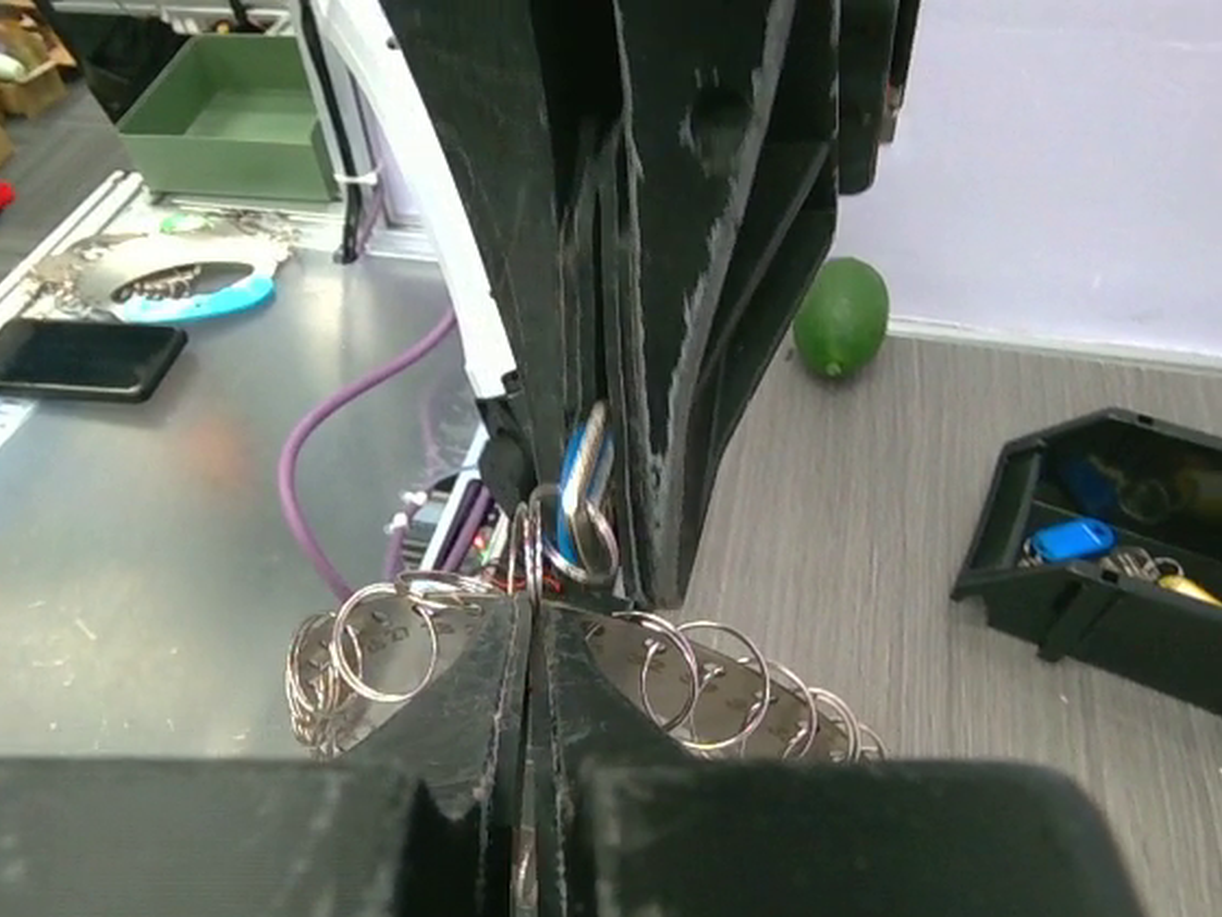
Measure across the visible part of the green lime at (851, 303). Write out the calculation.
Real size ≈ 7.7 cm
Opposite edges: (817, 373), (870, 265)
Apparent size = √((870 − 817)² + (373 − 265)²) = 120 px
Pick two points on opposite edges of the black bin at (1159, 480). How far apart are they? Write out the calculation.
Real size ≈ 13.2 cm
Opposite edges: (1093, 666), (1178, 425)
Apparent size = √((1178 − 1093)² + (666 − 425)²) = 256 px
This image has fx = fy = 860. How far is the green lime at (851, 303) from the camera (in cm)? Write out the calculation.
Depth = focal length × real size ÷ apparent size = 860 × 7.7 ÷ 120 = 55.2 cm
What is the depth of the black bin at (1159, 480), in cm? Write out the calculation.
Depth = focal length × real size ÷ apparent size = 860 × 13.2 ÷ 256 = 44.3 cm
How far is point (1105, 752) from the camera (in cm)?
41.6
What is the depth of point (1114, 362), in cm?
57.6
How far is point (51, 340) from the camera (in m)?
0.656
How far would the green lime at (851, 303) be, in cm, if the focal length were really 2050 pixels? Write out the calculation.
Depth = focal length × real size ÷ apparent size = 2050 × 7.7 ÷ 120 = 131.5 cm
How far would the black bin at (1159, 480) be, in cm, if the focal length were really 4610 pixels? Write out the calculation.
Depth = focal length × real size ÷ apparent size = 4610 × 13.2 ÷ 256 = 237.7 cm
